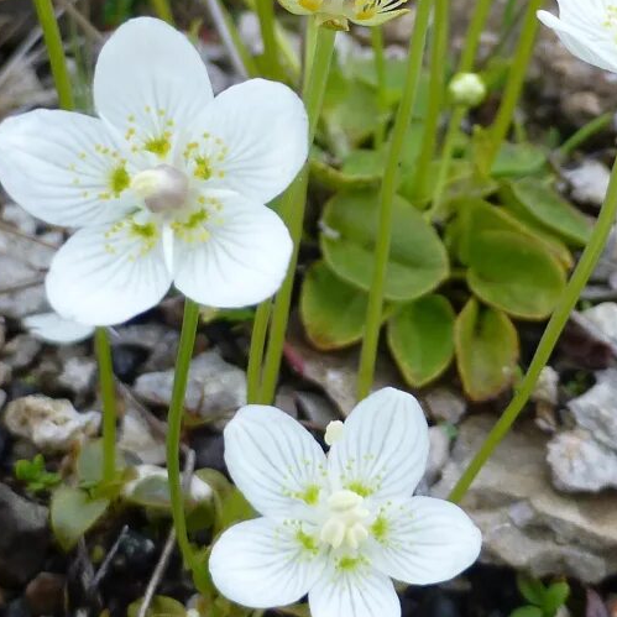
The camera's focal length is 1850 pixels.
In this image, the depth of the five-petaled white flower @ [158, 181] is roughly 14.7 cm.
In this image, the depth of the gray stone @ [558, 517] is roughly 17.5 cm.
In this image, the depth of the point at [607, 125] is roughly 21.6 cm.
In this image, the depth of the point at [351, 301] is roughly 19.1 cm.
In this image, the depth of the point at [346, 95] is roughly 20.9 cm.
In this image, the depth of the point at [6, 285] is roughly 19.4 cm.
